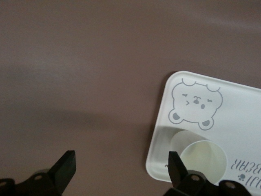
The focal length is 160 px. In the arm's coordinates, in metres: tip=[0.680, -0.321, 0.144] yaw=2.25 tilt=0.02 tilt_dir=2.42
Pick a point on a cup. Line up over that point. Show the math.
Cup: pixel (203, 161)
Spot straight below the gripper: (124, 124)
Error right in the picture ≈ 0.143 m
Error up in the picture ≈ -0.064 m
Picture right, in the arm's axes = (cos(yaw), sin(yaw)) = (cos(2.25), sin(2.25)) = (-0.628, 0.778)
Picture up, in the arm's axes = (-sin(yaw), cos(yaw)) = (-0.778, -0.628)
Move = error right * picture right + error up * picture up = 0.143 * (-0.628, 0.778) + (-0.064) * (-0.778, -0.628) = (-0.040, 0.151) m
New position = tip + move = (0.680, -0.321) + (-0.040, 0.151) = (0.640, -0.170) m
Distance to move = sqrt((-0.040)^2 + 0.151^2) = 0.156 m
Already lined up (within 0.02 m)? 0.156 >= 0.02, so no
